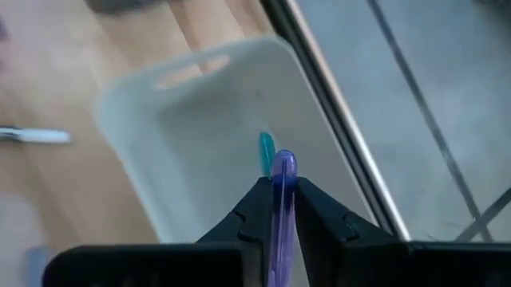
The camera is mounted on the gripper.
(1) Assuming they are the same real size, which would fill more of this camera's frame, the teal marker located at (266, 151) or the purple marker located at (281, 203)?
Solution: the purple marker
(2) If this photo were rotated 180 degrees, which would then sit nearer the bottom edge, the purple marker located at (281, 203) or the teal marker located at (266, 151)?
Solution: the teal marker
